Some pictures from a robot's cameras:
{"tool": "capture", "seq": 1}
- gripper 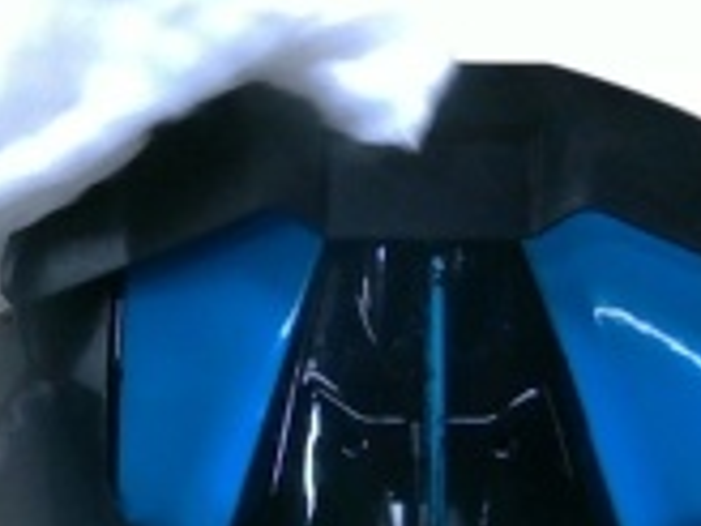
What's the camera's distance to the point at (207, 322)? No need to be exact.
7 centimeters

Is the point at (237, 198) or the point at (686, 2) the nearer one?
The point at (237, 198)

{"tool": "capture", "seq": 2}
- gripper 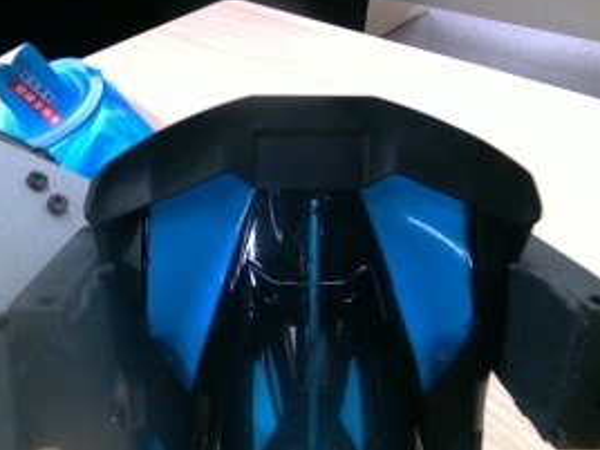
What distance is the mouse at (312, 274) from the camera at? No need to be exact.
8 centimeters

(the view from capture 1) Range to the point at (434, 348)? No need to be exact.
7 centimeters

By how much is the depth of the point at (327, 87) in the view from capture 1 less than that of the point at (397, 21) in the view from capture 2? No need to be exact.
176 centimeters

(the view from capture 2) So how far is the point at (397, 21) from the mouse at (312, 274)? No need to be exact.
194 centimeters

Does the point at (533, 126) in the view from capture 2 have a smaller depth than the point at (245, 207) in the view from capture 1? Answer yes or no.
No

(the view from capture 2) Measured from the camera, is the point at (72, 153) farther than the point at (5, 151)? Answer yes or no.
Yes

